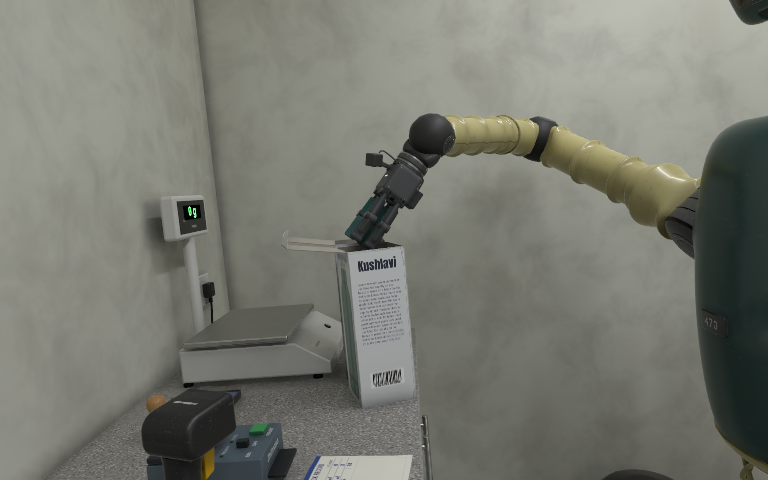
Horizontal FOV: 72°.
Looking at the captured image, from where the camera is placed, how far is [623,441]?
1.663 metres

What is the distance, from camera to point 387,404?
97.8 cm

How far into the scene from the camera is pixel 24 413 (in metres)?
0.787

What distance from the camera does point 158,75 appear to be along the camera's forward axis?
4.323 ft

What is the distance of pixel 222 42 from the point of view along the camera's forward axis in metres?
1.597

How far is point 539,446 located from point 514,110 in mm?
1049

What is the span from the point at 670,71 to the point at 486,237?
71.7 cm

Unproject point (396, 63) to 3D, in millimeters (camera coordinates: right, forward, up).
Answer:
(37, 1580, 526)

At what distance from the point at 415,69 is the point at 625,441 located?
132.2 centimetres

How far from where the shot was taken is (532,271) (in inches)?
63.91

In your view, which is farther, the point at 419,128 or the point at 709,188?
the point at 419,128

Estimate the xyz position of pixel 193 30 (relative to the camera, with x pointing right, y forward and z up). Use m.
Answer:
(-0.565, 1.571, 0.621)

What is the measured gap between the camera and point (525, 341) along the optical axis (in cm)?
164.6

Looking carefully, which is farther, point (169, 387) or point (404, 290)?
point (169, 387)

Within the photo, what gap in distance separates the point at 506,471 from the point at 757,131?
4.395 ft

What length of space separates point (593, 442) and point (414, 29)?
1.386 meters

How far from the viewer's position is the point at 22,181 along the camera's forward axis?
2.698ft

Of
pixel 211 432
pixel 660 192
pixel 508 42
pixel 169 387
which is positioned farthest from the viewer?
pixel 508 42

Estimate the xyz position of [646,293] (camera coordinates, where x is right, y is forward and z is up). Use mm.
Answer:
(800, 1614, -163)

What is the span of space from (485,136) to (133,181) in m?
0.767

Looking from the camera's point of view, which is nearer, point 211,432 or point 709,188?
point 211,432

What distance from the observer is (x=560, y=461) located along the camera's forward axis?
5.509 feet

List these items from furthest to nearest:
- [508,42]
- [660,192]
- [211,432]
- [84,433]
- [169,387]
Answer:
[508,42] → [169,387] → [660,192] → [84,433] → [211,432]
